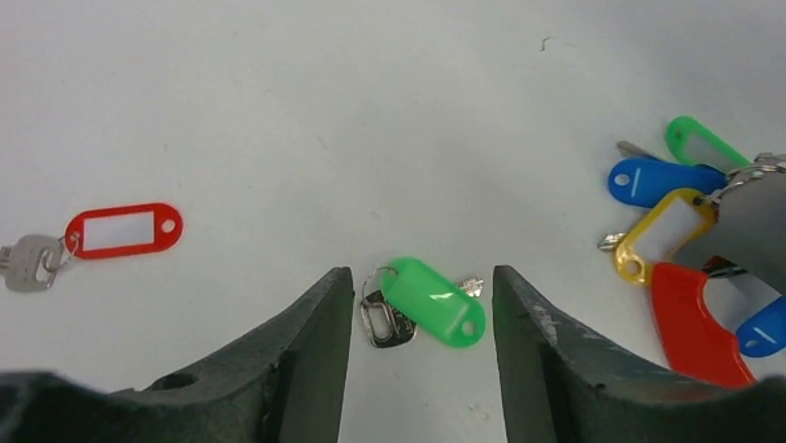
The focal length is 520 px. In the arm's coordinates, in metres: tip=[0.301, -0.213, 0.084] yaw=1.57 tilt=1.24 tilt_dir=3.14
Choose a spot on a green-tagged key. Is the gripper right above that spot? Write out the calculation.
Green-tagged key: at (422, 294)
Spot straight below the gripper: (421, 315)
Error right in the image ≈ 0.001 m
Error up in the image ≈ 0.009 m
Image right, in the arm's axes = (cos(yaw), sin(yaw)) = (cos(1.57), sin(1.57)) = (0.001, 1.000)
Image up, in the arm's axes = (-sin(yaw), cos(yaw)) = (-1.000, 0.001)
Move = error right · image right + error up · image up = 0.001 · (0.001, 1.000) + 0.009 · (-1.000, 0.001) = (-0.009, 0.001) m
Target = tip + move = (0.301, -0.213) + (-0.009, 0.001) = (0.292, -0.212) m
Length of the move = √((-0.009)² + 0.001²) = 0.009 m
Lined up (within 0.02 m)? 0.009 < 0.02, so yes
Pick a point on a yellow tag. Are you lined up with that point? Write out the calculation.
Yellow tag: at (677, 220)
Spot straight below the gripper: (421, 315)
Error right in the image ≈ 0.110 m
Error up in the image ≈ 0.039 m
Image right, in the arm's axes = (cos(yaw), sin(yaw)) = (cos(1.57), sin(1.57)) = (0.001, 1.000)
Image up, in the arm's axes = (-sin(yaw), cos(yaw)) = (-1.000, 0.001)
Move = error right · image right + error up · image up = 0.110 · (0.001, 1.000) + 0.039 · (-1.000, 0.001) = (-0.039, 0.110) m
Target = tip + move = (0.301, -0.213) + (-0.039, 0.110) = (0.262, -0.103) m
Length of the move = √((-0.039)² + 0.110²) = 0.117 m
Lined up (within 0.02 m)? 0.117 ≥ 0.02, so no
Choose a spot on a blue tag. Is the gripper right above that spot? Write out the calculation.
Blue tag: at (781, 323)
Spot straight below the gripper: (421, 315)
Error right in the image ≈ 0.139 m
Error up in the image ≈ -0.007 m
Image right, in the arm's axes = (cos(yaw), sin(yaw)) = (cos(1.57), sin(1.57)) = (0.001, 1.000)
Image up, in the arm's axes = (-sin(yaw), cos(yaw)) = (-1.000, 0.001)
Move = error right · image right + error up · image up = 0.139 · (0.001, 1.000) + (-0.007) · (-1.000, 0.001) = (0.007, 0.139) m
Target = tip + move = (0.301, -0.213) + (0.007, 0.139) = (0.308, -0.074) m
Length of the move = √(0.007² + 0.139²) = 0.139 m
Lined up (within 0.02 m)? 0.139 ≥ 0.02, so no
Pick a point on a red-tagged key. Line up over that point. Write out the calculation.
Red-tagged key: at (137, 230)
Spot straight below the gripper: (421, 315)
Error right in the image ≈ -0.124 m
Error up in the image ≈ 0.039 m
Image right, in the arm's axes = (cos(yaw), sin(yaw)) = (cos(1.57), sin(1.57)) = (0.001, 1.000)
Image up, in the arm's axes = (-sin(yaw), cos(yaw)) = (-1.000, 0.001)
Move = error right · image right + error up · image up = -0.124 · (0.001, 1.000) + 0.039 · (-1.000, 0.001) = (-0.039, -0.124) m
Target = tip + move = (0.301, -0.213) + (-0.039, -0.124) = (0.262, -0.337) m
Length of the move = √((-0.039)² + (-0.124)²) = 0.130 m
Lined up already (within 0.02 m)? 0.130 ≥ 0.02, so no
